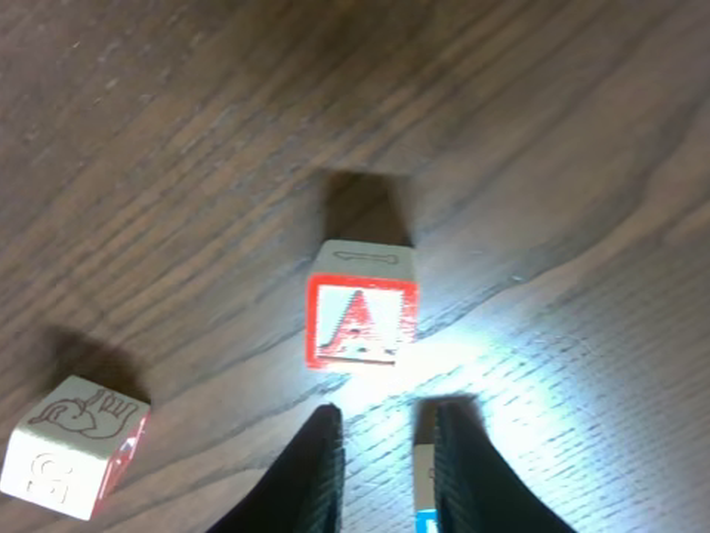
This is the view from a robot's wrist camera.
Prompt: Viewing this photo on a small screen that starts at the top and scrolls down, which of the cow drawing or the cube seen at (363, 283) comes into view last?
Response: The cow drawing.

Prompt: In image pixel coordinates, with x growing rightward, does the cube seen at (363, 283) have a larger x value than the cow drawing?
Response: Yes.

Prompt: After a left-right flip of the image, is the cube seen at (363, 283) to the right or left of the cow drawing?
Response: Left.

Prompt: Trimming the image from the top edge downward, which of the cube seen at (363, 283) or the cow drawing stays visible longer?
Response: The cow drawing.

